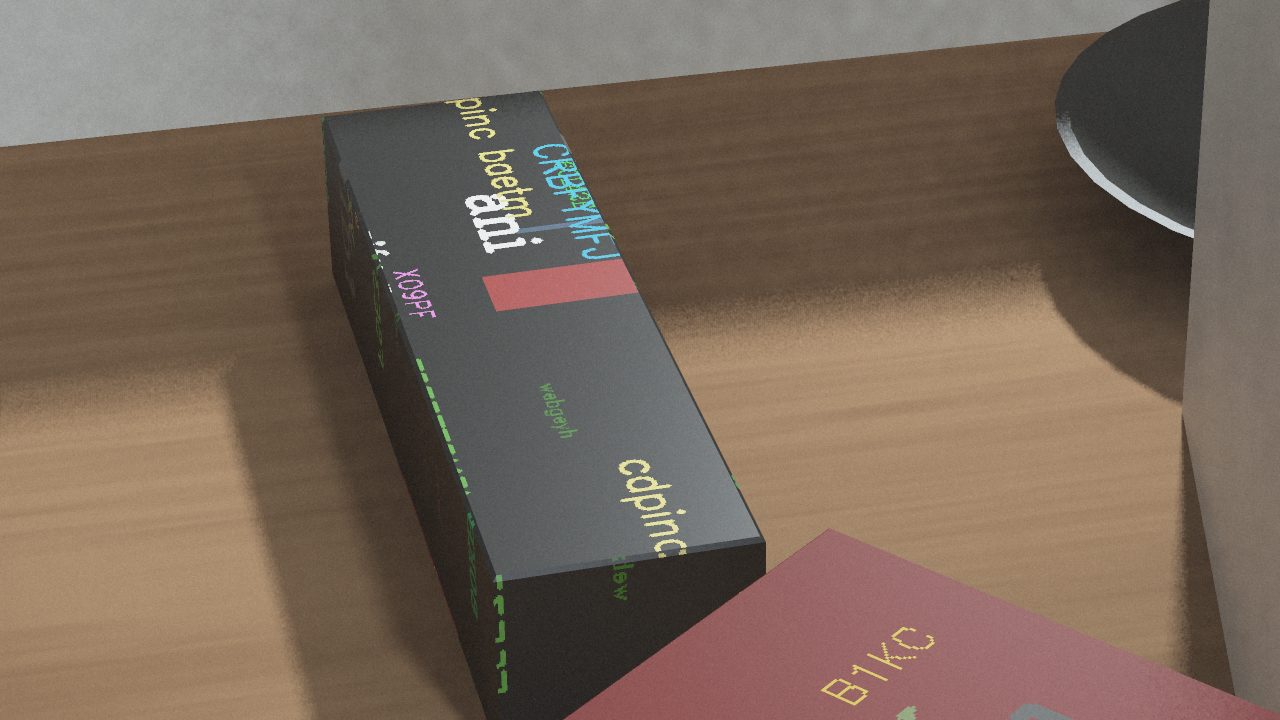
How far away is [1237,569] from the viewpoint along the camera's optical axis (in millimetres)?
619

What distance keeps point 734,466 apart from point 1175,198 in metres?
0.136

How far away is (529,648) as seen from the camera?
59.7 centimetres

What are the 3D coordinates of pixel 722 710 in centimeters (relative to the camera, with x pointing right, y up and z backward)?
(0.7, -3.0, -30.2)

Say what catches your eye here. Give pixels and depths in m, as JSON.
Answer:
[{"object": "box", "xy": [528, 401], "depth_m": 0.638}]

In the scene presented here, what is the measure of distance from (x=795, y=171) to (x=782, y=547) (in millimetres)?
155

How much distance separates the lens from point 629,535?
23.59 inches

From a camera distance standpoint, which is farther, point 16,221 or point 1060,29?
point 1060,29

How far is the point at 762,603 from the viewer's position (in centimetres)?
31.6

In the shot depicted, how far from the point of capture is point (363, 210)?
70.4 cm

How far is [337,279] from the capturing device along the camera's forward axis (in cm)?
75.2

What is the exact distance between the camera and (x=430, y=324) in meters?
0.663

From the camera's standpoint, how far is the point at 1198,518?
67.1cm

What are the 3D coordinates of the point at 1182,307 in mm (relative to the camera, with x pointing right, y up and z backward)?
(114, 11, -742)

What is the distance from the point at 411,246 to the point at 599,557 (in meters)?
0.118

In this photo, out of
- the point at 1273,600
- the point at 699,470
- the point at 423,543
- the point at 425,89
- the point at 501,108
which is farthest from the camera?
the point at 425,89

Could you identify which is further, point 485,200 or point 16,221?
point 16,221

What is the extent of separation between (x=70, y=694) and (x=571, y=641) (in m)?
0.095
